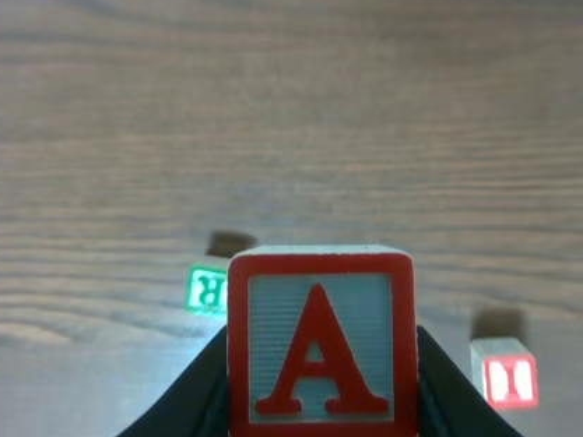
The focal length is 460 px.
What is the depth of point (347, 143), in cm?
29.9
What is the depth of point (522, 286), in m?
0.293
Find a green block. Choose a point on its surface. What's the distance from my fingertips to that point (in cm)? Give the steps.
Where the fingertips would meet: pixel (314, 348), depth: about 9.5 cm
Green block: pixel (209, 278), depth: about 27.6 cm
Ahead = object depth - fingertip depth = 27.6 - 9.5 = 18.1 cm
Right of the fingertips: about -6.6 cm
Down from the fingertips: about 2.2 cm
Distance = sqrt(ahead^2 + right^2 + down^2) = sqrt(18.1^2 + (-6.6)^2 + 2.2^2) = 19.4 cm
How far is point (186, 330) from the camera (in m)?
0.309
